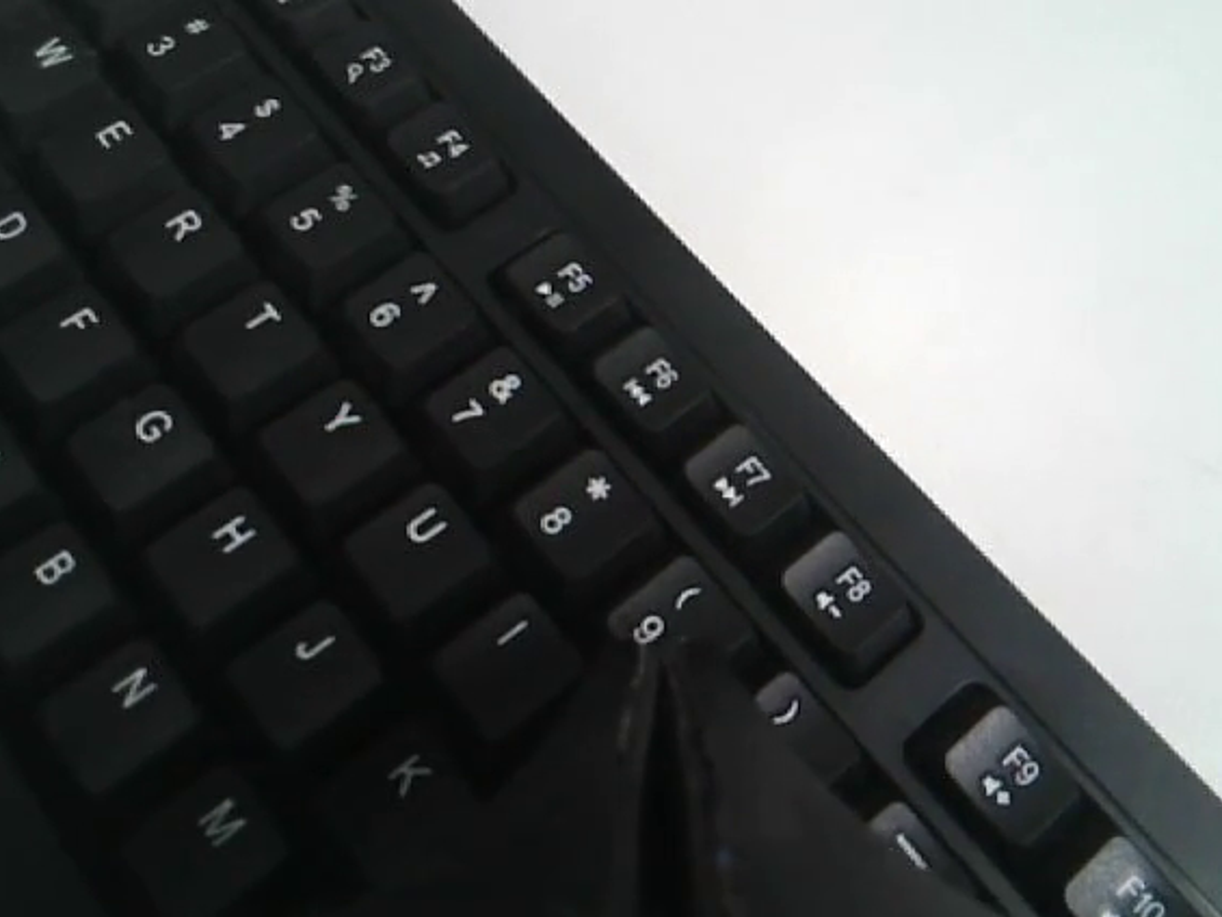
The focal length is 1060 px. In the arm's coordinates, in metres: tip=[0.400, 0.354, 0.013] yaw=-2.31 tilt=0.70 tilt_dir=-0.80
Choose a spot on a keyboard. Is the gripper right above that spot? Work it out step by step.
Keyboard: at (282, 433)
Where the gripper would land: (653, 779)
Error right in the picture ≈ -0.049 m
Error up in the picture ≈ 0.043 m
Picture right, in the arm's axes = (cos(yaw), sin(yaw)) = (cos(-2.31), sin(-2.31)) = (-0.674, -0.739)
Picture up, in the arm's axes = (-sin(yaw), cos(yaw)) = (0.739, -0.674)
Move = error right * picture right + error up * picture up = -0.049 * (-0.674, -0.739) + 0.043 * (0.739, -0.674) = (0.065, 0.007) m
Target = tip + move = (0.400, 0.354) + (0.065, 0.007) = (0.465, 0.361) m
Distance to move = sqrt(0.065^2 + 0.007^2) = 0.065 m
Lined up (within 0.02 m)? 0.065 >= 0.02, so no
